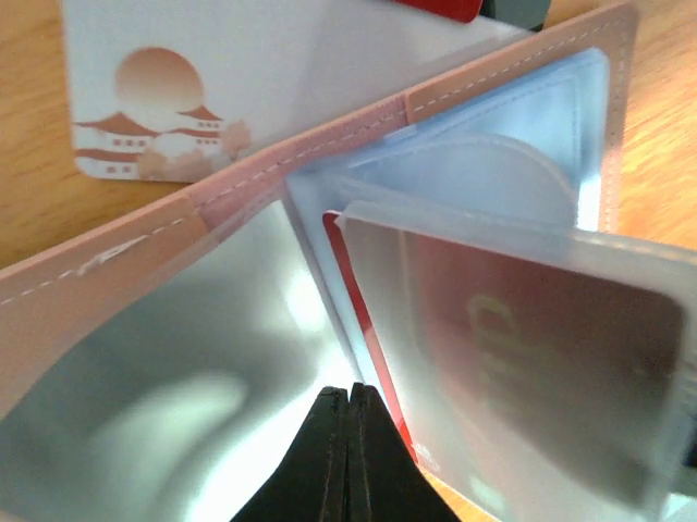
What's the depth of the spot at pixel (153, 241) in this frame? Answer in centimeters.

Maybe 6.9 cm.

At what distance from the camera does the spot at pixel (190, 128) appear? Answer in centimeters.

That's 7.0 cm.

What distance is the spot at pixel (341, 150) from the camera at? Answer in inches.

Its depth is about 3.1 in.

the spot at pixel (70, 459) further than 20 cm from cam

No

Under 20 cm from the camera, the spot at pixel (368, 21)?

Yes

